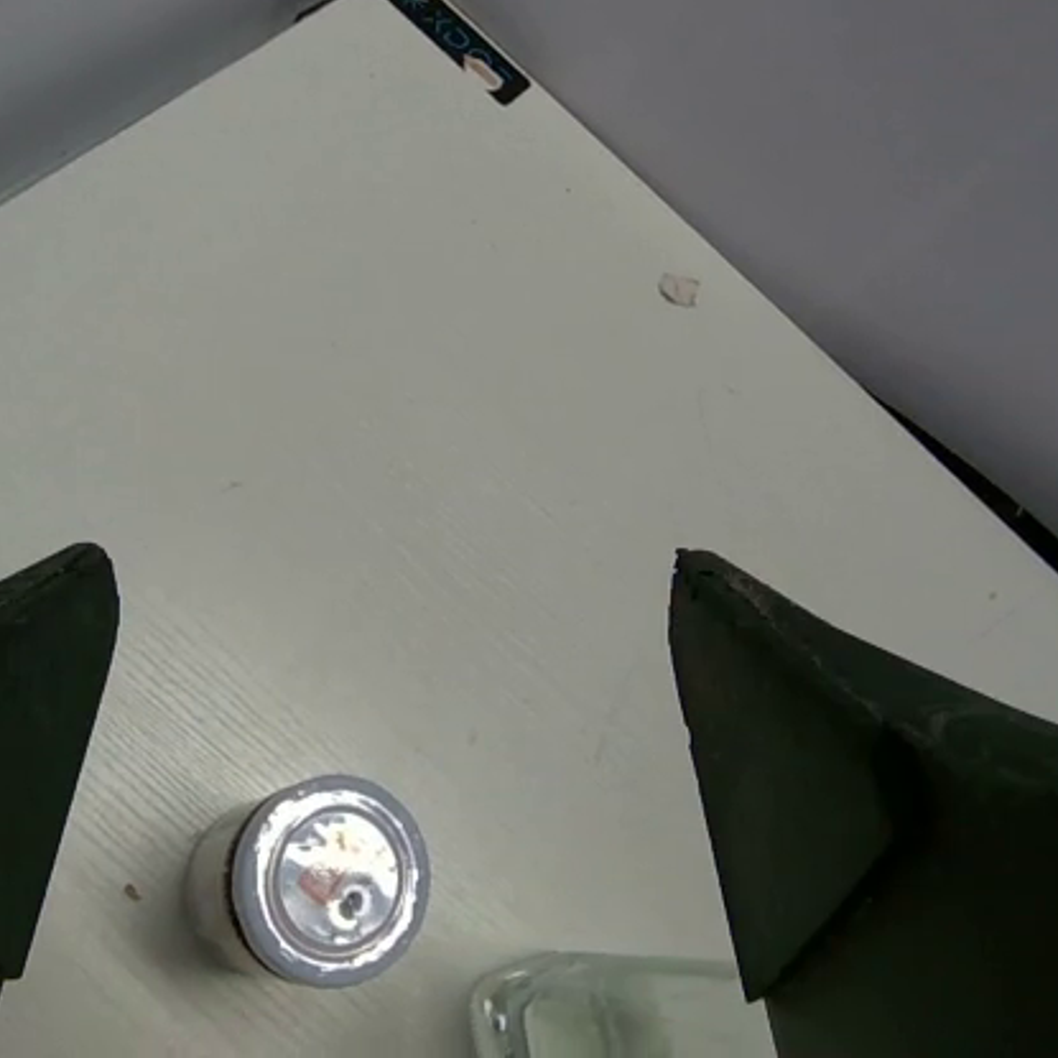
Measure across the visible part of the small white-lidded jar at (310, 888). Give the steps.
True span ~ 5.9 cm
Edge pixels: (275, 795), (348, 986)
Span in the image = sqrt((348 - 275)**2 + (986 - 795)**2) = 204 px
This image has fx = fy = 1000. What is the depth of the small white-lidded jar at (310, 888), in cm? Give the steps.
Distance from the camera = focal length * true span / span in the image = 1000 * 5.9 / 204 = 28.9 cm
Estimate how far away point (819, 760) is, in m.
0.090
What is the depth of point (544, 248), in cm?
57.2
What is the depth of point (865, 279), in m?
0.612
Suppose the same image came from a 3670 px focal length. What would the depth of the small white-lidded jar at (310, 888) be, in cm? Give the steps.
Distance from the camera = focal length * true span / span in the image = 3670 * 5.9 / 204 = 106.1 cm
